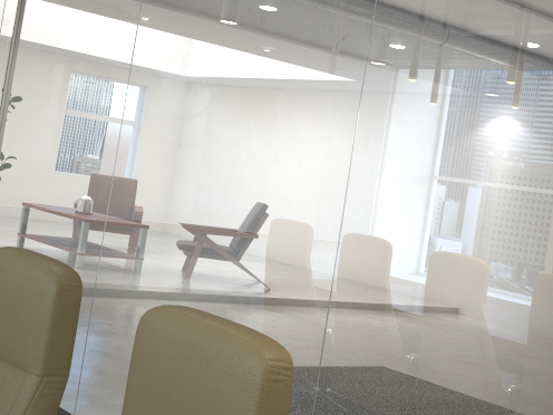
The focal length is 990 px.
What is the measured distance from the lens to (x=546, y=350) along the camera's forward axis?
3.33m

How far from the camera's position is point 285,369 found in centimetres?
173

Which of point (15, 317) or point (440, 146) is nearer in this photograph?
point (15, 317)

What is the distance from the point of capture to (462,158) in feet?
12.1

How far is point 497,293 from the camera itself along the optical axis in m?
3.51

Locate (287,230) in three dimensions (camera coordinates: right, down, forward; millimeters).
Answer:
(49, 101, 4472)

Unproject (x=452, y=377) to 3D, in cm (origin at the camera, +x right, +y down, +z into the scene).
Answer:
(64, 62, 364)

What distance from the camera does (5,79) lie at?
281 inches

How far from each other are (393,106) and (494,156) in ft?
1.93

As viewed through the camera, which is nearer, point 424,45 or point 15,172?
point 424,45

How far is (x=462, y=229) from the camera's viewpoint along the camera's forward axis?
3.67 metres

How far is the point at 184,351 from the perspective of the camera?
1.85m

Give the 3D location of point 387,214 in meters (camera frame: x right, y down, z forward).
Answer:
(0.45, 0.03, 3.99)

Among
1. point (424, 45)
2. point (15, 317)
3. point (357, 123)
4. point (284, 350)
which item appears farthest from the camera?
point (357, 123)

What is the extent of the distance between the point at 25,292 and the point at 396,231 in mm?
1881

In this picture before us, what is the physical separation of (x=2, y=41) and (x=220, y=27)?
278 cm

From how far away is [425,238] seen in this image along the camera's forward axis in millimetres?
3810

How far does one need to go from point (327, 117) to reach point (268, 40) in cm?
63

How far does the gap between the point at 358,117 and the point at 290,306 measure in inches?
35.1

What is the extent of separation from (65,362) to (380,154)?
2013mm

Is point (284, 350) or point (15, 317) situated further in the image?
point (15, 317)

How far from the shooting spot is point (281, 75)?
4.62 metres

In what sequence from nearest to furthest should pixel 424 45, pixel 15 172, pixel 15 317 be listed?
pixel 15 317
pixel 424 45
pixel 15 172
